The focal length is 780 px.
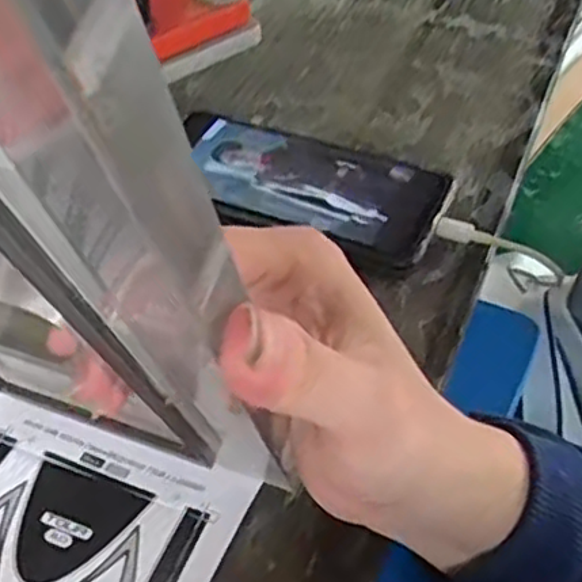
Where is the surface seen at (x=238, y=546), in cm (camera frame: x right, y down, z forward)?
(-2.0, 9.6, 28.7)

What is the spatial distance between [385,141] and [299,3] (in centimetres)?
17.2

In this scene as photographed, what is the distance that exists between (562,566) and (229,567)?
0.387 ft

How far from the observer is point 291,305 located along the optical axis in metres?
0.226

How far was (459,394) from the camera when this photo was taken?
42.5 cm

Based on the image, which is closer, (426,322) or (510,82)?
(426,322)

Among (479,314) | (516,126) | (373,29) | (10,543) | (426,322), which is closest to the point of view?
(10,543)

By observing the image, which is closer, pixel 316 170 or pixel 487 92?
pixel 316 170

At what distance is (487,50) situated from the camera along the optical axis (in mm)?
549

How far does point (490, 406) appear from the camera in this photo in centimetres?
41.5

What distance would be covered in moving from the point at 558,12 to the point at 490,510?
0.429 metres

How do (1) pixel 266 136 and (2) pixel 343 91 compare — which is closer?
(1) pixel 266 136

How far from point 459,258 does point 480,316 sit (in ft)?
0.119

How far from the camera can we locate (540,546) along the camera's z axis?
269 mm

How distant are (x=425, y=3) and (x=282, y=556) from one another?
0.452 meters

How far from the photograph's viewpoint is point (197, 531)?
11.49 inches

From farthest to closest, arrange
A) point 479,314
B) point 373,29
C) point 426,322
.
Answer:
point 373,29 → point 479,314 → point 426,322

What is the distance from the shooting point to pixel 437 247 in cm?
40.6

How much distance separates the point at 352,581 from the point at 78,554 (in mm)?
103

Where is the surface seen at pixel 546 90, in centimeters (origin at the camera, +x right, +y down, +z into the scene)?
(16.1, -12.6, 52.1)

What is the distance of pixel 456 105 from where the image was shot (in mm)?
500

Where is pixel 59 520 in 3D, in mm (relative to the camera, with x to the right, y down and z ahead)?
(-90, 89, 294)

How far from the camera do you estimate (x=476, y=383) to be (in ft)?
1.377
